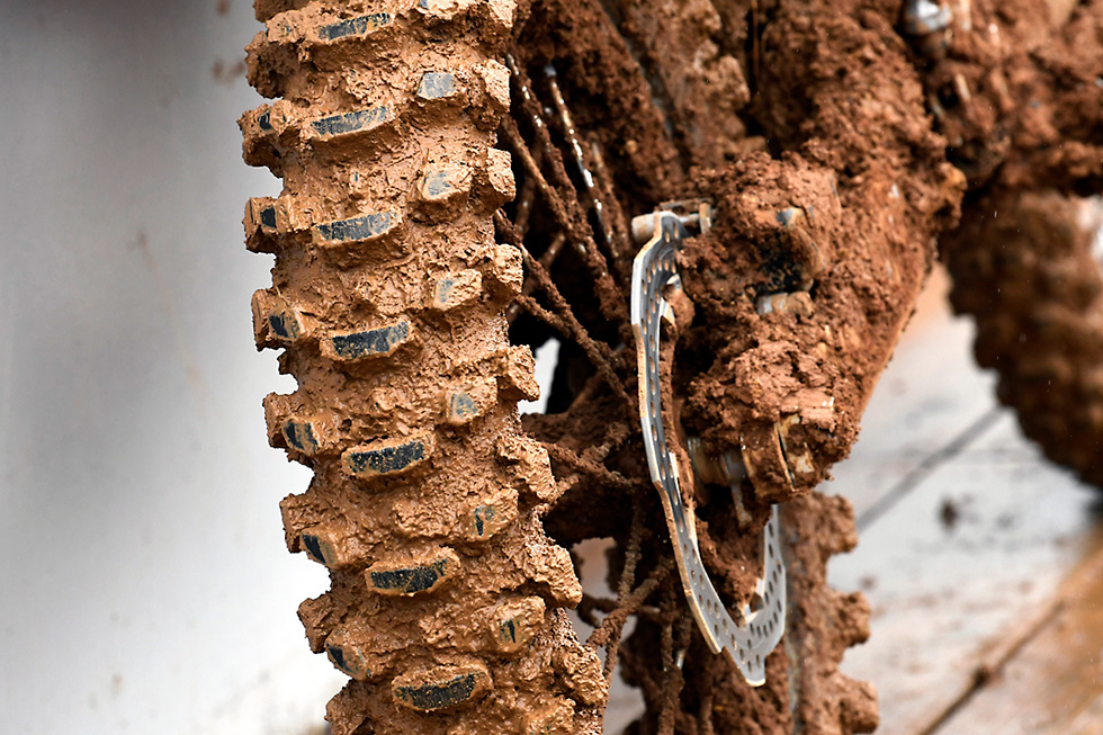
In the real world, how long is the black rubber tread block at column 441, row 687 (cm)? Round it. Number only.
3
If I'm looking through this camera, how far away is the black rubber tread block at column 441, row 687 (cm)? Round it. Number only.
54
